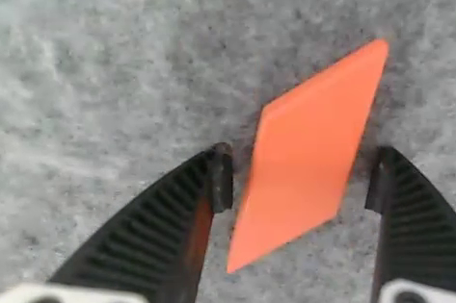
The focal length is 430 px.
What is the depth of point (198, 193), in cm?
10.2
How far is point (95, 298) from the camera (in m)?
0.071
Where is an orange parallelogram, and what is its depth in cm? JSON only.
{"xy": [310, 127], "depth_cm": 11.2}
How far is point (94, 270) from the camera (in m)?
0.079
